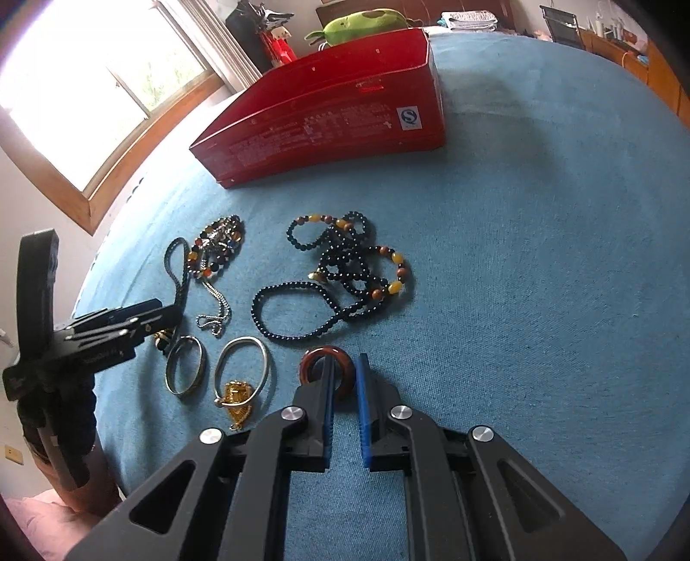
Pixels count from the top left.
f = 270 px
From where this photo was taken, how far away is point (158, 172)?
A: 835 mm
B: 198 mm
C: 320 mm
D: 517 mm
D
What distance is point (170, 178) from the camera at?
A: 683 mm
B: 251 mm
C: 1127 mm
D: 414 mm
D
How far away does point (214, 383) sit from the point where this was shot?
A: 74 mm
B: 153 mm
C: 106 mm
B
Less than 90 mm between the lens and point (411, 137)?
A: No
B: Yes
A
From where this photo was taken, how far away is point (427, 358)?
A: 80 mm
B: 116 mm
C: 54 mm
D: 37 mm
B
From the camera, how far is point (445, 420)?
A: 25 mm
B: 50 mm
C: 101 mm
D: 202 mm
C
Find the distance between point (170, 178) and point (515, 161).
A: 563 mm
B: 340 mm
A
